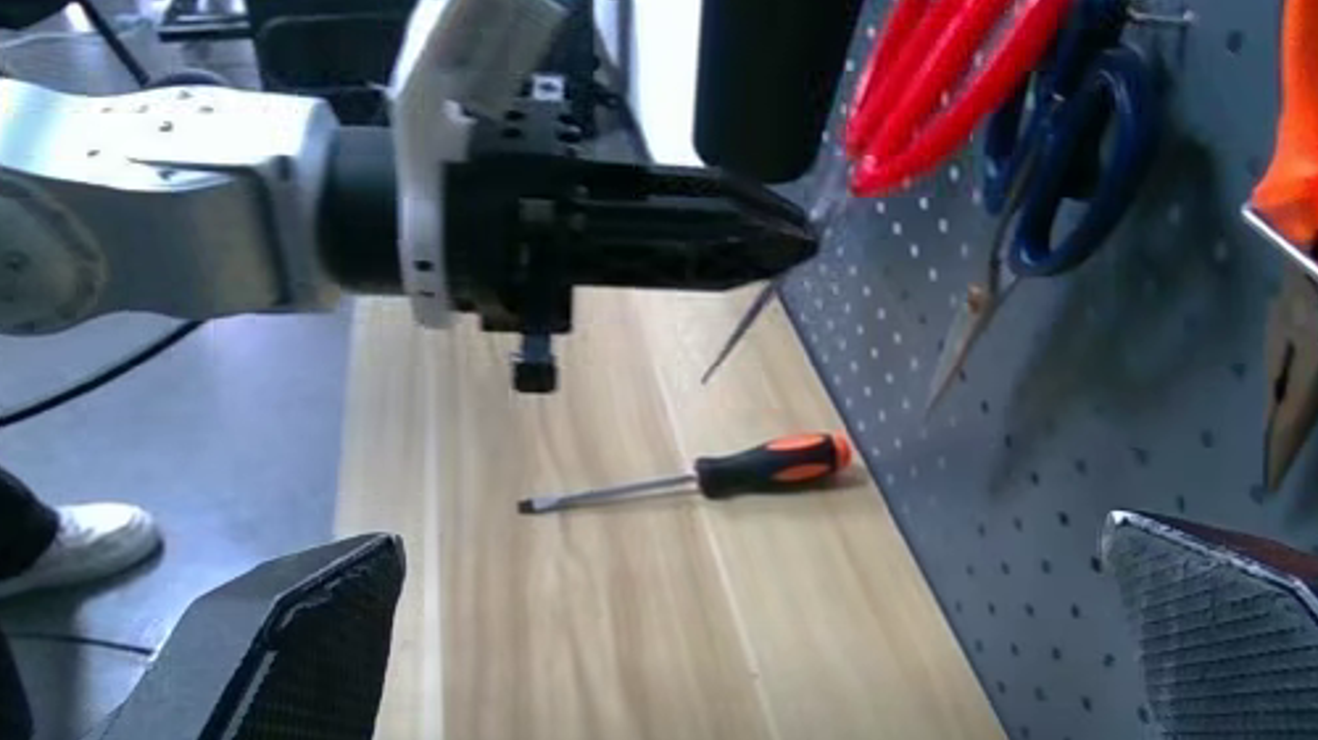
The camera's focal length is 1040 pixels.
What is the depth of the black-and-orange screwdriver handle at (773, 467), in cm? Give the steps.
Physical size ≈ 8.6 cm
Edge pixels: (700, 487), (850, 447)
Size in pixels = sqrt((850 - 700)^2 + (487 - 447)^2) = 155 px
Distance = focal length * physical size / size in pixels = 1040 * 8.6 / 155 = 57.7 cm
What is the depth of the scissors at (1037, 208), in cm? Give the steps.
Physical size ≈ 4.3 cm
Edge pixels: (983, 172), (1095, 247)
Size in pixels = sqrt((1095 - 983)^2 + (247 - 172)^2) = 135 px
Distance = focal length * physical size / size in pixels = 1040 * 4.3 / 135 = 33.1 cm
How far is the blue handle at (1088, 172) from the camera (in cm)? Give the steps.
Physical size ≈ 6.8 cm
Edge pixels: (1051, 274), (1132, 52)
Size in pixels = sqrt((1132 - 1051)^2 + (274 - 52)^2) = 236 px
Distance = focal length * physical size / size in pixels = 1040 * 6.8 / 236 = 30.0 cm
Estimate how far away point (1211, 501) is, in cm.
28.9
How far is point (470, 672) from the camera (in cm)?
44.3
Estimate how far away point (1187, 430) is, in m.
0.295
